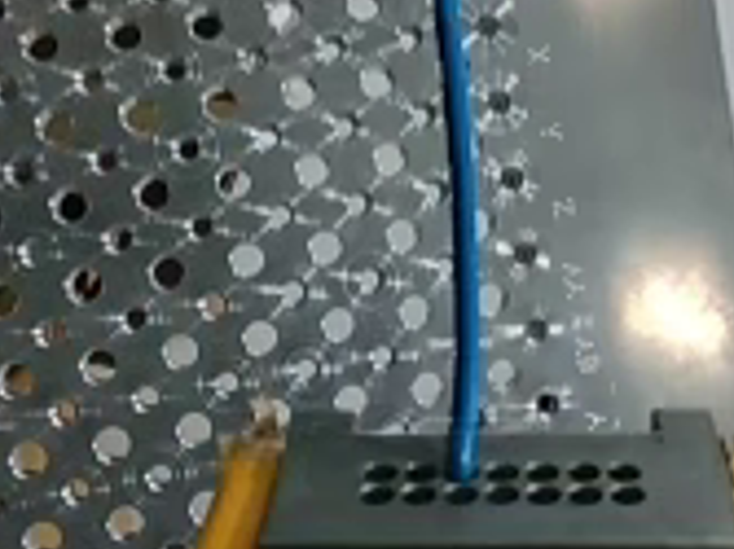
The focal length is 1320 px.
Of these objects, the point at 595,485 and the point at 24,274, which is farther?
the point at 24,274

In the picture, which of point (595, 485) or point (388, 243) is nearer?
point (595, 485)

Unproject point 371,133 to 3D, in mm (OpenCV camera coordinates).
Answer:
(1, -36, 337)

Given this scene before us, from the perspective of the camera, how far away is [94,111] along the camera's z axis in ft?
1.091

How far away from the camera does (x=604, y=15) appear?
1.121 feet

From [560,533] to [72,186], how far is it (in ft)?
0.801

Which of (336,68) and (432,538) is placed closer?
(432,538)

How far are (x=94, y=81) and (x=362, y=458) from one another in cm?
23.5

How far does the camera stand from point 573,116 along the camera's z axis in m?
0.341

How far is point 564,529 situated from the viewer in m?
0.109

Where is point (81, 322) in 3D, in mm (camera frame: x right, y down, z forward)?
(-70, 12, 332)

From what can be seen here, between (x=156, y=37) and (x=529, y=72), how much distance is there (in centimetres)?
9.4

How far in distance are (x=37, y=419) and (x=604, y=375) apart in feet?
0.468

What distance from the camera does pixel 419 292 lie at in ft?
1.106

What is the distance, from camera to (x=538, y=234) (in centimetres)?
34.0

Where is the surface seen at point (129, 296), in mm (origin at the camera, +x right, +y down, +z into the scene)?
(-58, 6, 333)

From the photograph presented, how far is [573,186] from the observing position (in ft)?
1.118

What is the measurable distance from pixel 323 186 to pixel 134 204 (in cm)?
4.7

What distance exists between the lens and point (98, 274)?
1.092ft

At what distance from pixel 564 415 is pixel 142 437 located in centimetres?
10.7

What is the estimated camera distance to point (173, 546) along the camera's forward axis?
0.335m
